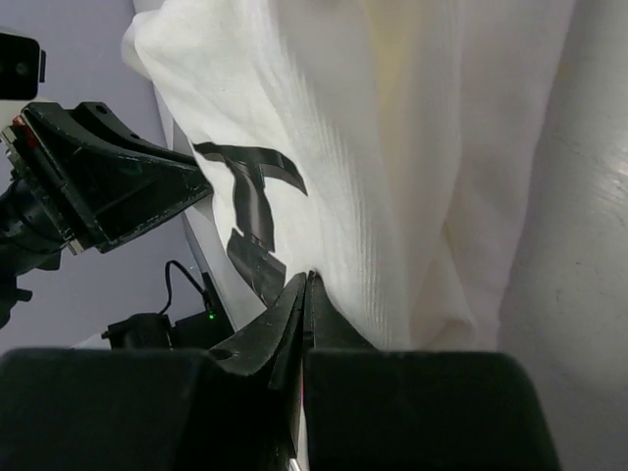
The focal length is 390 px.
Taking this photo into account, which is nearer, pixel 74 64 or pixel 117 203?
pixel 117 203

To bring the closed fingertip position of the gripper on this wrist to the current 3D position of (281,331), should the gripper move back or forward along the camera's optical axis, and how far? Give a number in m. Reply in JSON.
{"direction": "back", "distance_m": 0.061}

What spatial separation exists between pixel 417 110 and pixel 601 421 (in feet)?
0.215

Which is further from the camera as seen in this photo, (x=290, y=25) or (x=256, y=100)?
(x=256, y=100)

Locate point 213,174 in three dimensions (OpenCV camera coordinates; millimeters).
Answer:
(-54, -29, 191)

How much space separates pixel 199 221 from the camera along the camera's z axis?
0.542 m

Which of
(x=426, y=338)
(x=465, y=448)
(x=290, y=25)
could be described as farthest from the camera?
(x=426, y=338)

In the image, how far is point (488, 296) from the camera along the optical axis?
8.3 centimetres

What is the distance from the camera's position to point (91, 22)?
56.0 centimetres

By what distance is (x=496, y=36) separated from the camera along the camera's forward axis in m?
0.064

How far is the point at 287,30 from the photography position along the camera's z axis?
78 millimetres

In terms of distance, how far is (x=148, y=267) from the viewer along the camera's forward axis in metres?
0.801

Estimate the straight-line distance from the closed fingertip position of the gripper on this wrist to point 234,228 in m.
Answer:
0.060

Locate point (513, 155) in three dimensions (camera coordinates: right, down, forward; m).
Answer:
(0.033, -0.014, 0.067)

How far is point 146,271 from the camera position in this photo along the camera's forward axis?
80.2 centimetres

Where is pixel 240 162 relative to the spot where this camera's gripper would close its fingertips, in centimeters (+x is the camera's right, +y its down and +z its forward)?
(-2.8, -4.7, 0.8)

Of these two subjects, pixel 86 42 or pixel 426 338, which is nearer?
pixel 426 338

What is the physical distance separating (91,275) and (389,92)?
2.696 ft

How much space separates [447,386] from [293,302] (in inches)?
3.16

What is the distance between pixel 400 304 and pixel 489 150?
39mm

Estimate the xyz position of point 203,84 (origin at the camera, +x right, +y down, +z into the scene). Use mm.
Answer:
(-45, -57, 146)

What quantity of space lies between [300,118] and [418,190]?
0.103 ft

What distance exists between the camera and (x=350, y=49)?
7.8 cm

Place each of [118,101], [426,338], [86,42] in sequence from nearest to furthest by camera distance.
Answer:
[426,338] < [86,42] < [118,101]

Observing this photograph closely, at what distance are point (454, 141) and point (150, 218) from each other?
8.87 inches

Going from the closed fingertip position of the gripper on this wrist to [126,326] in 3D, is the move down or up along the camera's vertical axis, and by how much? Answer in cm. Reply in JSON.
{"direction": "down", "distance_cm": 10.4}

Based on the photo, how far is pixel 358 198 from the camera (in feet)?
0.275
